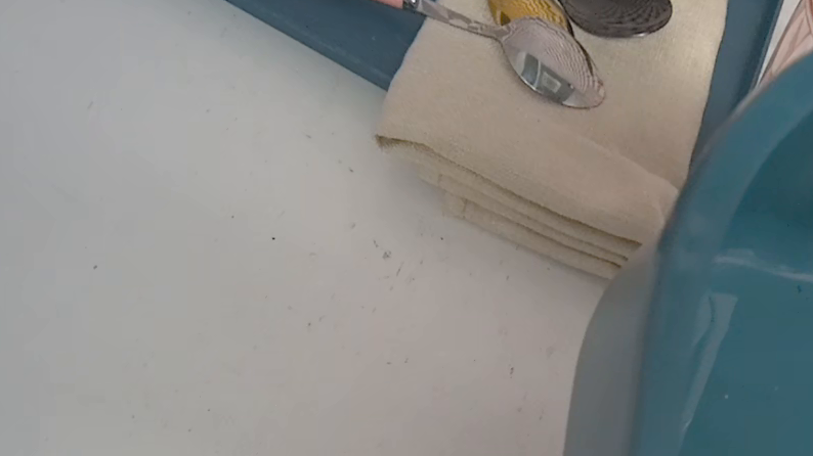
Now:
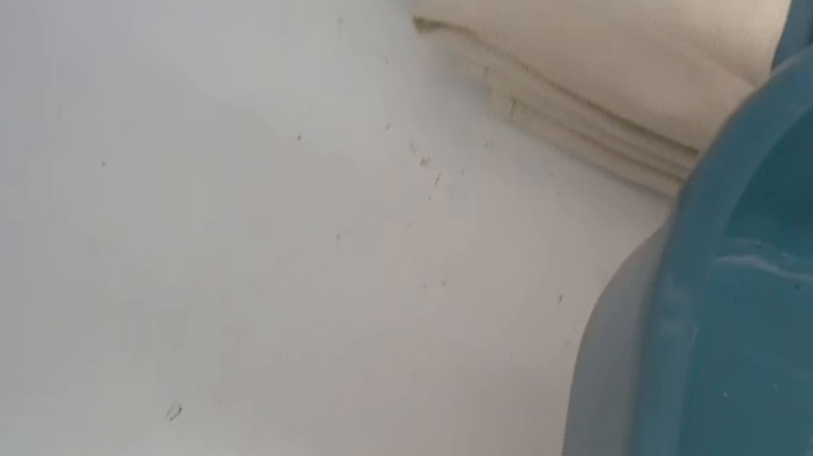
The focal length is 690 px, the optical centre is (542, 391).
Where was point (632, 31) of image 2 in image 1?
[566, 140]
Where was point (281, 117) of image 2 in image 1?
[259, 219]
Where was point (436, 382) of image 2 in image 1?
[402, 450]
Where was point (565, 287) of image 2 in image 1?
[515, 361]
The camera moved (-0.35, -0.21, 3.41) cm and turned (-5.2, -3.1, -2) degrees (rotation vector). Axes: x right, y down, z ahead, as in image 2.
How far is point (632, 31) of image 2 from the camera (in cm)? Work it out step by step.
In image 1: (566, 140)
Lens distortion: small, but non-square pixels can throw off triangulation
Depth by eye: about 29.2 cm
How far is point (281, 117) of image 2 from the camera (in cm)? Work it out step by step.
In image 1: (259, 219)
Lens distortion: small, but non-square pixels can throw off triangulation
Depth by eye: about 27.3 cm
